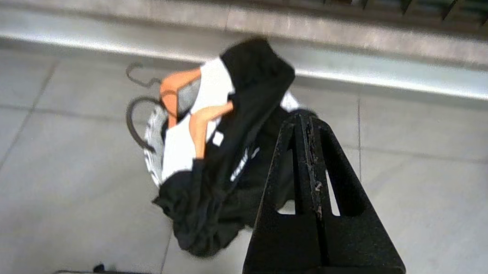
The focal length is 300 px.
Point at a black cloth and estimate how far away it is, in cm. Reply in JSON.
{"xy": [207, 198], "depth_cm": 61.4}
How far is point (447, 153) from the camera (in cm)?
111.8
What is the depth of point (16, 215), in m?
0.901
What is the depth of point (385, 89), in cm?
114.6
